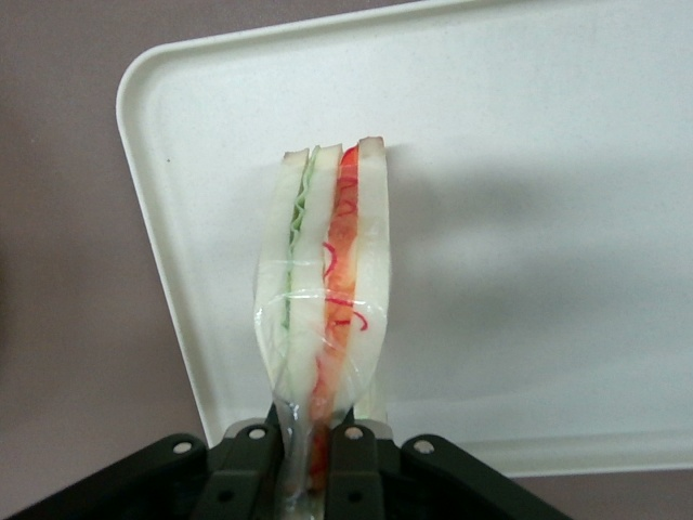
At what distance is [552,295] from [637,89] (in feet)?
0.358

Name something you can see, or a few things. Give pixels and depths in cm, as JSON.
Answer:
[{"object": "sandwich", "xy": [325, 304], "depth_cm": 14.5}, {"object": "tray", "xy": [540, 239], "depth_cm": 22.5}]

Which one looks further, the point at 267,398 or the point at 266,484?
the point at 267,398

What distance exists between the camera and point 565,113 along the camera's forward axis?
0.672ft

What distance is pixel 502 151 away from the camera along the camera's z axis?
8.35 inches

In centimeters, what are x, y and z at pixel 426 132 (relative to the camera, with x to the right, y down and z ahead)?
(3.9, -6.7, 21.1)

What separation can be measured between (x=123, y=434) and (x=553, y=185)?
313 millimetres

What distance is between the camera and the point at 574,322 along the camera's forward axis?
23.9 cm

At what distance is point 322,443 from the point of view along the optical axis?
0.421 ft

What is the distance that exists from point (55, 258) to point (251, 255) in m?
0.121

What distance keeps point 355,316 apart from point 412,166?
0.343 feet

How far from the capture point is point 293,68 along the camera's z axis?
206 millimetres

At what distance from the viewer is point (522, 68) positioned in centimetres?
20.0

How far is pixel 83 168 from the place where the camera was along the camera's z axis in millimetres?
231

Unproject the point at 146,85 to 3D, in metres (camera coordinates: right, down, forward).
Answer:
(-0.102, -0.091, 0.211)

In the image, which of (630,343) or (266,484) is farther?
(630,343)

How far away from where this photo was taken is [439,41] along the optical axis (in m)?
0.198

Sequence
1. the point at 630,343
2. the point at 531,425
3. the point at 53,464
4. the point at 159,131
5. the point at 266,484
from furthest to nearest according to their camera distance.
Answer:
the point at 53,464 > the point at 531,425 > the point at 630,343 > the point at 159,131 > the point at 266,484
